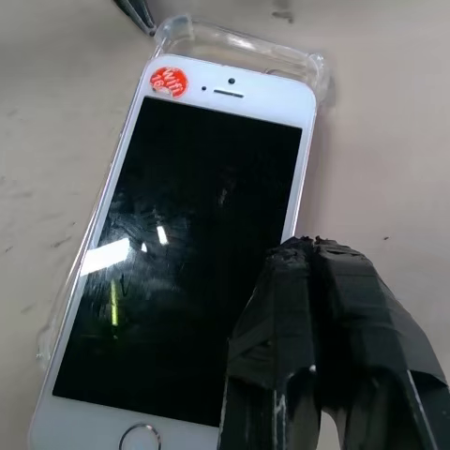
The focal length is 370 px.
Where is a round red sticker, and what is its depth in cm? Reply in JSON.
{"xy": [168, 80], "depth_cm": 11.5}
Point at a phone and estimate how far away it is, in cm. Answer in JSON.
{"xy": [202, 192], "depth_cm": 10.8}
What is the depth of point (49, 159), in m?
0.119
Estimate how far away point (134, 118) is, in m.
0.112
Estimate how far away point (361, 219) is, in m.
0.119
